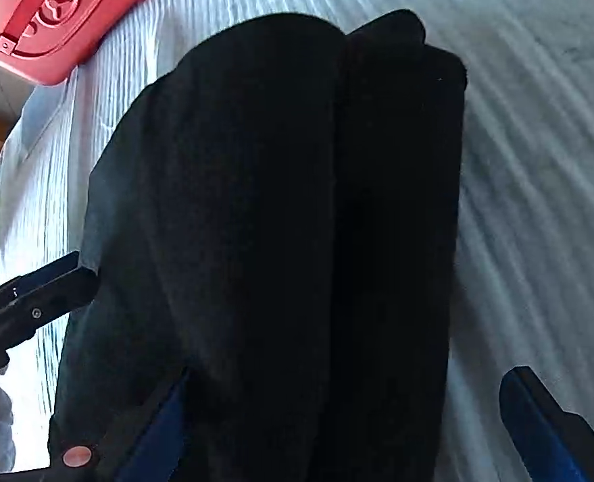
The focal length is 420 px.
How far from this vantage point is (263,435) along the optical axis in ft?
0.33

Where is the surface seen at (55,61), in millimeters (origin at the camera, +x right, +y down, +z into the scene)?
(-326, -236, 448)

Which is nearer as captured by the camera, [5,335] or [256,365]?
[256,365]

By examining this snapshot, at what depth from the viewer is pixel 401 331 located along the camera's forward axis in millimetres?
116

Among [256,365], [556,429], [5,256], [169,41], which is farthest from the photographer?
[5,256]

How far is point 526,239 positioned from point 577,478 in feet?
0.26

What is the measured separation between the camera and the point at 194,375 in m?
0.11

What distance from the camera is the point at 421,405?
0.371ft

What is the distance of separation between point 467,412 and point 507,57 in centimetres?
13.2

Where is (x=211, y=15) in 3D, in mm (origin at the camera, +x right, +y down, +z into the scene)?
(-72, -179, 293)

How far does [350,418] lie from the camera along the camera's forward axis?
11.3cm

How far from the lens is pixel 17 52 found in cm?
40.5

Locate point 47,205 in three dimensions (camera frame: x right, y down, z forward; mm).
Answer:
(-288, -42, 416)

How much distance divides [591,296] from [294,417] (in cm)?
9.3

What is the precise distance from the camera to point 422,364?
0.12 m

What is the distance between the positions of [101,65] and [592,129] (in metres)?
0.50

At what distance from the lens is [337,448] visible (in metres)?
0.11

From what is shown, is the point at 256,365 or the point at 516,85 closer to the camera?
the point at 256,365

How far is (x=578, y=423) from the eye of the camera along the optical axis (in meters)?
0.07

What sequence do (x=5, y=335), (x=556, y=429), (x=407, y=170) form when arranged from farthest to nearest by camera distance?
(x=5, y=335) → (x=407, y=170) → (x=556, y=429)

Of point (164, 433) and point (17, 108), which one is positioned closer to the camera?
point (164, 433)

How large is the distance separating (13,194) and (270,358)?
682 millimetres

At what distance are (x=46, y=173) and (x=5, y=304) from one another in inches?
13.53
